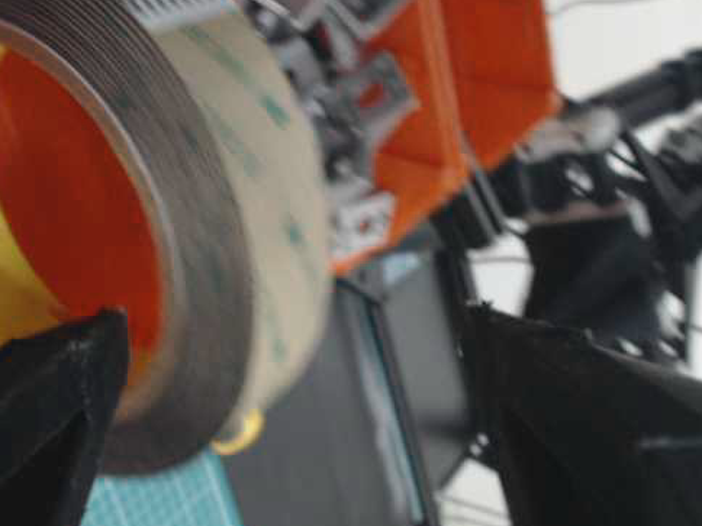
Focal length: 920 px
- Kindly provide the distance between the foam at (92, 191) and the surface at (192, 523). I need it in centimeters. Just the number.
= 42.2
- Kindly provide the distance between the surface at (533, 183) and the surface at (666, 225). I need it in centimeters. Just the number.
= 7.0
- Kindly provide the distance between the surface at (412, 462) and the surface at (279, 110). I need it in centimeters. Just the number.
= 70.0
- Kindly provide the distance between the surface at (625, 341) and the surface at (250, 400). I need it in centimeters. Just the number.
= 25.5
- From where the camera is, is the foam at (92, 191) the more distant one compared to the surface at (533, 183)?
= no
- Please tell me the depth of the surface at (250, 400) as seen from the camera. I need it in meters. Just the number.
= 0.175
